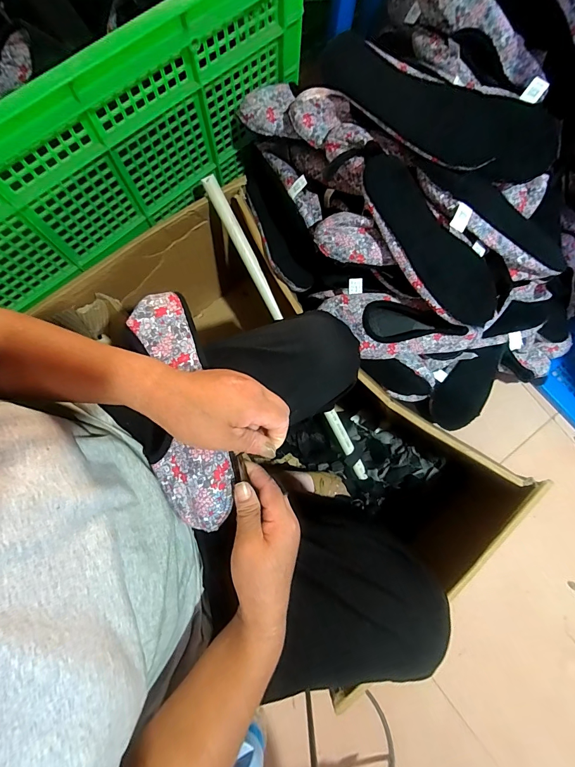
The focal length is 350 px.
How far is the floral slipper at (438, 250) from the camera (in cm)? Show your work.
Opposite edges: (364, 167), (491, 318)
Physical size parallel to the image plane ≈ 27.0 cm
Size in the image = √((491 - 364)² + (318 - 167)²) = 197 px
Distance from the camera = focal length × physical size / size in the image = 350 × 27.0 / 197 = 48.0 cm
